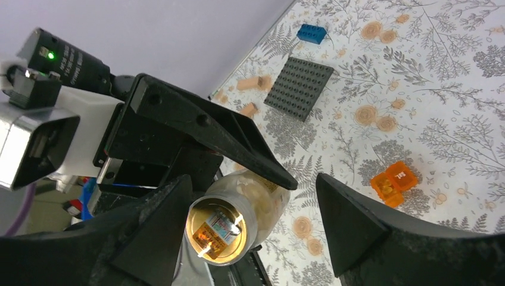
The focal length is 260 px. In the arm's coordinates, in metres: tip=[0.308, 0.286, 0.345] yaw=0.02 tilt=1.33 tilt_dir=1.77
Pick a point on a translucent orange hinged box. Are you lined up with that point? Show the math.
Translucent orange hinged box: at (395, 181)
Spot straight below the gripper: (291, 190)
Error right in the image: about 0.022 m
Error up in the image: about 0.060 m
Image right, in the arm's axes = (cos(yaw), sin(yaw)) = (cos(0.02), sin(0.02)) = (1.000, 0.020)
Image up, in the arm's axes = (-sin(yaw), cos(yaw)) = (-0.020, 1.000)
Move = error right * image right + error up * image up = 0.022 * (1.000, 0.020) + 0.060 * (-0.020, 1.000) = (0.021, 0.060) m
Goal = tip + move = (0.308, 0.286) + (0.021, 0.060) = (0.329, 0.346) m
Length of the move = sqrt(0.021^2 + 0.060^2) = 0.064 m
Lined up (within 0.02 m)? 0.064 >= 0.02, so no
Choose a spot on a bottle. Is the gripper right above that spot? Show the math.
Bottle: at (234, 215)
Spot straight below the gripper: (291, 190)
Error right in the image: about -0.005 m
Error up in the image: about -0.022 m
Image right, in the arm's axes = (cos(yaw), sin(yaw)) = (cos(0.02), sin(0.02)) = (1.000, 0.020)
Image up, in the arm's axes = (-sin(yaw), cos(yaw)) = (-0.020, 1.000)
Move = error right * image right + error up * image up = -0.005 * (1.000, 0.020) + (-0.022) * (-0.020, 1.000) = (-0.005, -0.022) m
Goal = tip + move = (0.308, 0.286) + (-0.005, -0.022) = (0.303, 0.264) m
Length of the move = sqrt((-0.005)^2 + (-0.022)^2) = 0.023 m
Lined up (within 0.02 m)? 0.023 >= 0.02, so no
